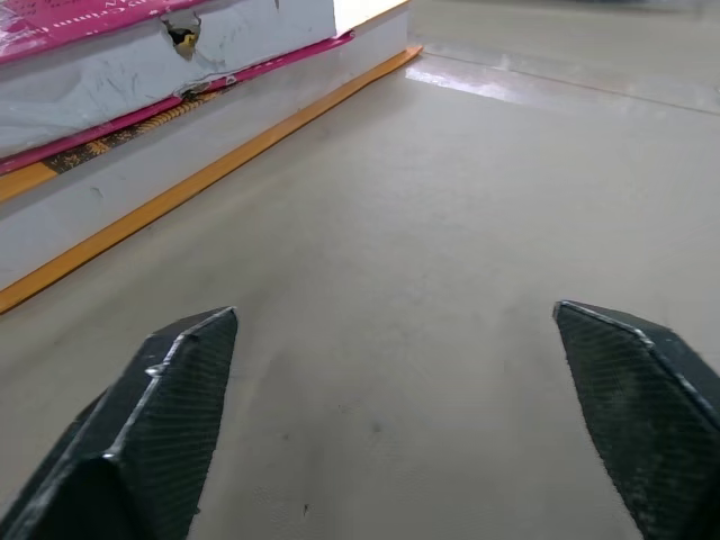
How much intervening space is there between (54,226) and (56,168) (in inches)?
0.69

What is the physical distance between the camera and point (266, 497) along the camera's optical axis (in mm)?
88

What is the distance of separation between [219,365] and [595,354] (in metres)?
0.073

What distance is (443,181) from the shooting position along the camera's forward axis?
0.526 feet

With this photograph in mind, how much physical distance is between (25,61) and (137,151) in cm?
3.6

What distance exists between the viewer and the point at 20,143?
12.3cm

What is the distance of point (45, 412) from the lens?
0.103 meters

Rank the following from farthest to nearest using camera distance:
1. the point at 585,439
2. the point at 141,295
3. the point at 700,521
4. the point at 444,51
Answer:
the point at 444,51, the point at 141,295, the point at 585,439, the point at 700,521

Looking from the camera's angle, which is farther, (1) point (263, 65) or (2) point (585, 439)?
(1) point (263, 65)

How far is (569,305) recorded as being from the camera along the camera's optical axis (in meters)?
0.093

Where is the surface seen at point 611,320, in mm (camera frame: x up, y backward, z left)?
(-9, -80, -46)

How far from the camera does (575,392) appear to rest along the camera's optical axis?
0.096m

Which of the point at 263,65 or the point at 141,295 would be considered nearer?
the point at 141,295

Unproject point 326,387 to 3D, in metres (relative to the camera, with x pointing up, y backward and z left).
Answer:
(-0.028, -0.107, 0.007)

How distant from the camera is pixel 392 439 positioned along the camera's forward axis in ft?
0.319

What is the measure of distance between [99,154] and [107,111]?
1.4 centimetres

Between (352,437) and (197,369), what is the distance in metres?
0.040

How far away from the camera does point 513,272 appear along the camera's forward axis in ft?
0.422

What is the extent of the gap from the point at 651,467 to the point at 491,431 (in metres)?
0.032

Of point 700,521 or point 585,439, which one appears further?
point 585,439

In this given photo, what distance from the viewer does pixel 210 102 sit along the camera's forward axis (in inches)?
6.23

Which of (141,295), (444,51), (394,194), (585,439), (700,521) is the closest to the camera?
(700,521)

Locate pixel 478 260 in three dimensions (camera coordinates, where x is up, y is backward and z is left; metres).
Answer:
(0.003, -0.133, -0.037)
